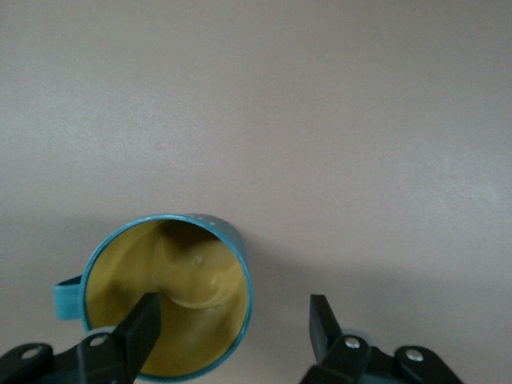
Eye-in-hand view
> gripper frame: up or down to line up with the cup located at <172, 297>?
down
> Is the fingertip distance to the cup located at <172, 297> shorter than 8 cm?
no
